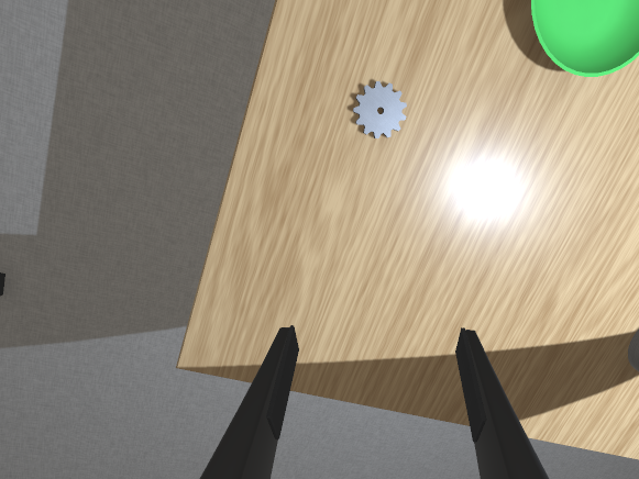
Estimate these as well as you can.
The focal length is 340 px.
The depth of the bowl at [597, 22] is 27.1 cm.
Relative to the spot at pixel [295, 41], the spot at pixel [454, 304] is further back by 7.0 cm.
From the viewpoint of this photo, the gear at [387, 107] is 29.5 cm away.
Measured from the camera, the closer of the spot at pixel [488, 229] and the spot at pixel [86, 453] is the spot at pixel [488, 229].
